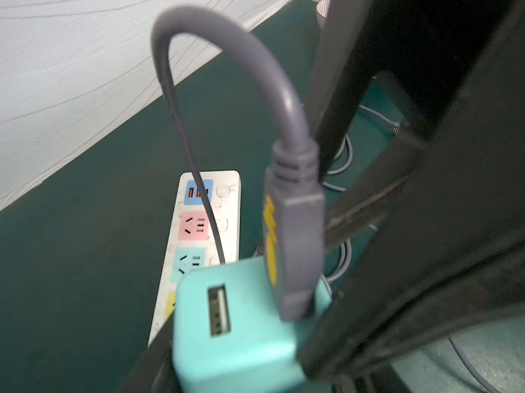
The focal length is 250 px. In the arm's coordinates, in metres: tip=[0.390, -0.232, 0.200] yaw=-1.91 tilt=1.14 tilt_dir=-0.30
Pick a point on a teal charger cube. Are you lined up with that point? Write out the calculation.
Teal charger cube: at (245, 343)
Where the gripper would land if lowered straight down: (250, 313)
Error right in the picture ~ 0.001 m
Error up in the picture ~ -0.013 m
Picture right, in the arm's axes = (cos(yaw), sin(yaw)) = (cos(-1.91), sin(-1.91)) = (-0.333, -0.943)
Picture up, in the arm's axes = (-sin(yaw), cos(yaw)) = (0.943, -0.333)
Move = error right * picture right + error up * picture up = 0.001 * (-0.333, -0.943) + (-0.013) * (0.943, -0.333) = (-0.013, 0.003) m
Goal = tip + move = (0.390, -0.232) + (-0.013, 0.003) = (0.377, -0.229) m
Length of the move = sqrt((-0.013)**2 + 0.003**2) = 0.013 m
Lined up (within 0.02 m)? 0.013 < 0.02, so yes
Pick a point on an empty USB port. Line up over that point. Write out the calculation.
Empty USB port: at (219, 309)
Where the gripper would land if lowered straight down: (250, 313)
Error right in the picture ~ -0.005 m
Error up in the picture ~ -0.006 m
Picture right, in the arm's axes = (cos(yaw), sin(yaw)) = (cos(-1.91), sin(-1.91)) = (-0.333, -0.943)
Picture up, in the arm's axes = (-sin(yaw), cos(yaw)) = (0.943, -0.333)
Move = error right * picture right + error up * picture up = -0.005 * (-0.333, -0.943) + (-0.006) * (0.943, -0.333) = (-0.004, 0.007) m
Goal = tip + move = (0.390, -0.232) + (-0.004, 0.007) = (0.386, -0.225) m
Length of the move = sqrt((-0.004)**2 + 0.007**2) = 0.008 m
Lined up to begin with (within 0.02 m)? 0.008 < 0.02, so yes
